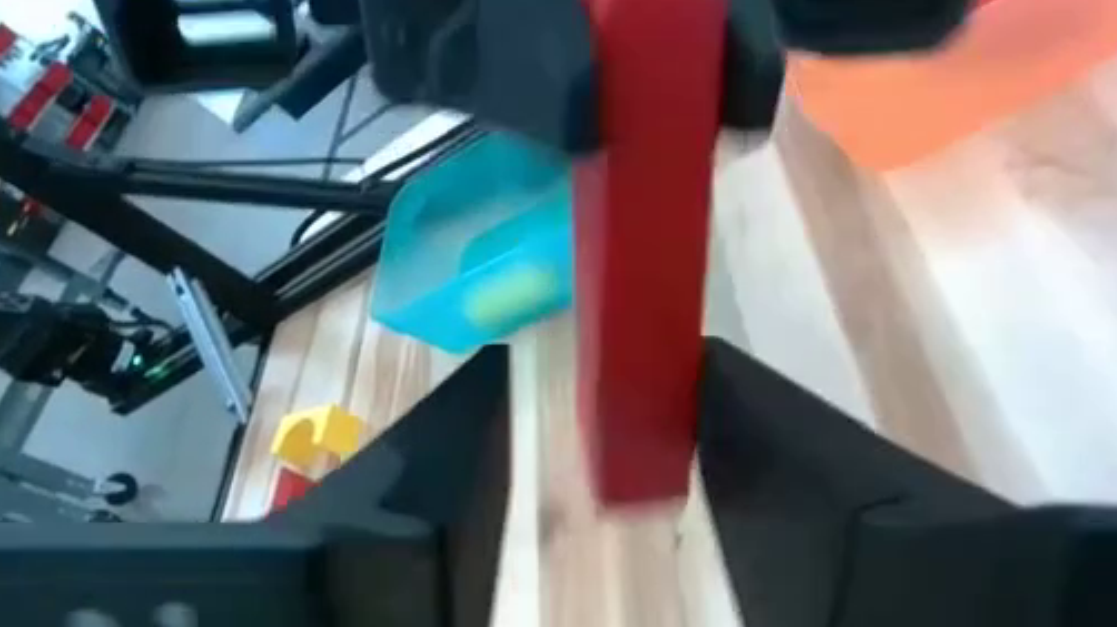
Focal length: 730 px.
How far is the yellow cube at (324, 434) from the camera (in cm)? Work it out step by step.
Real size ≈ 6.9 cm
Endpoints: (273, 446), (364, 426)
Size in pixels = √((364 - 273)² + (446 - 426)²) = 93 px
Distance from the camera = focal length · real size / size in pixels = 730 · 6.9 / 93 = 54.2 cm
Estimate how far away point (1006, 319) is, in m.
0.281
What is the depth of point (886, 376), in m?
0.299
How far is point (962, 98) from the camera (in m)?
0.326
